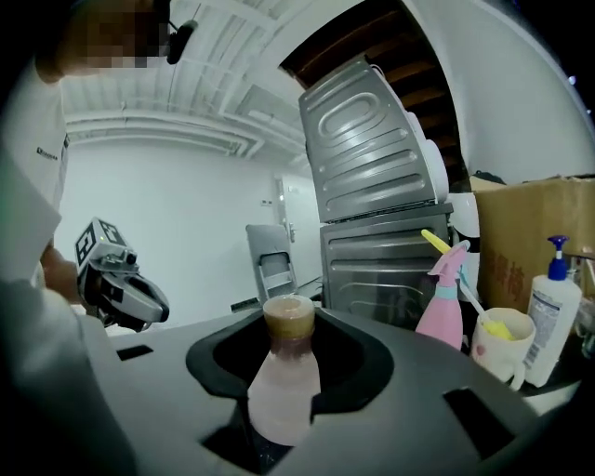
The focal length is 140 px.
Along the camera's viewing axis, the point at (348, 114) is 0.49 meters out.
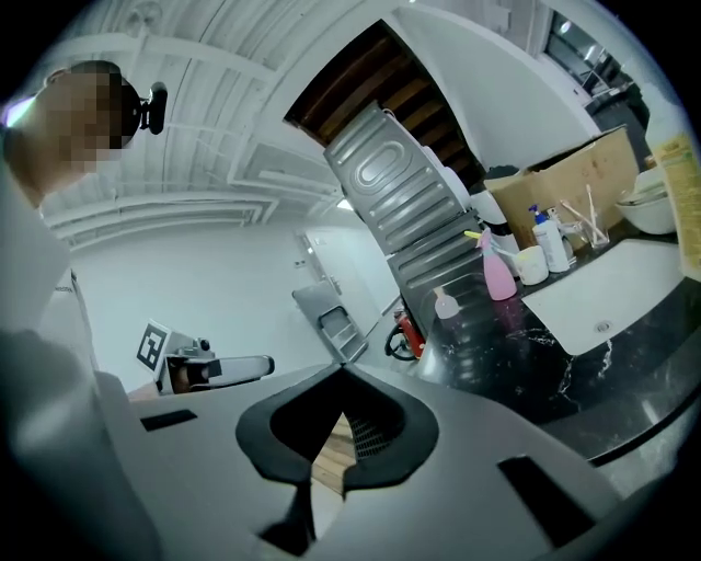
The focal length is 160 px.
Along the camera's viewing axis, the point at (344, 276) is 2.86 meters out.
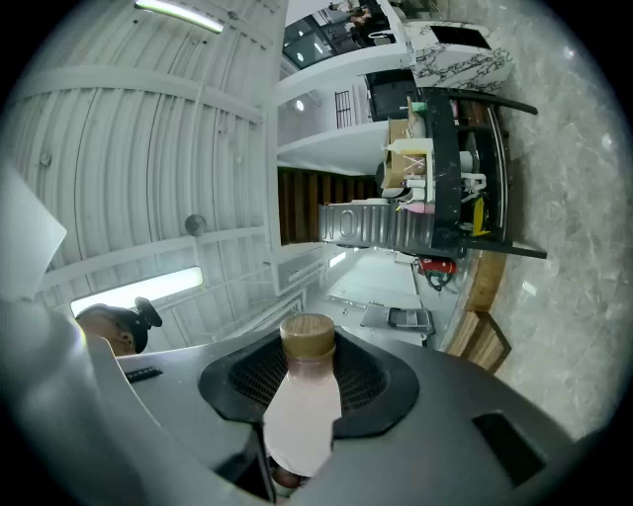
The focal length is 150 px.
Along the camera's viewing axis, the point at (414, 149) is 0.68 meters out.
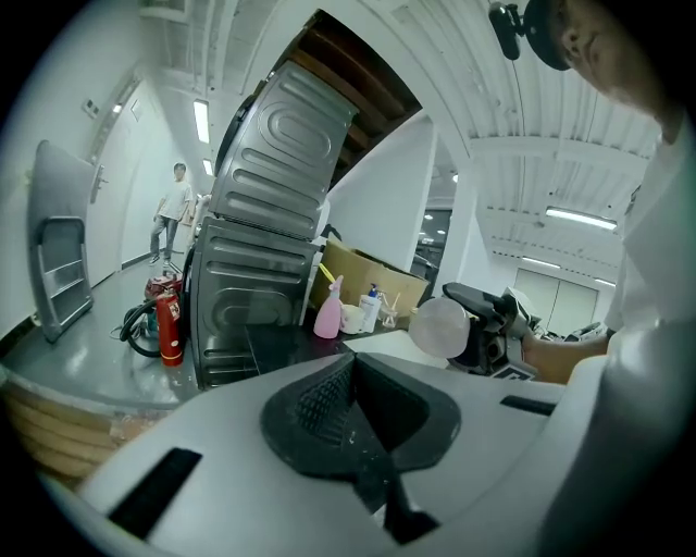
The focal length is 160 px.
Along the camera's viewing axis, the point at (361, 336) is 0.62 meters out.
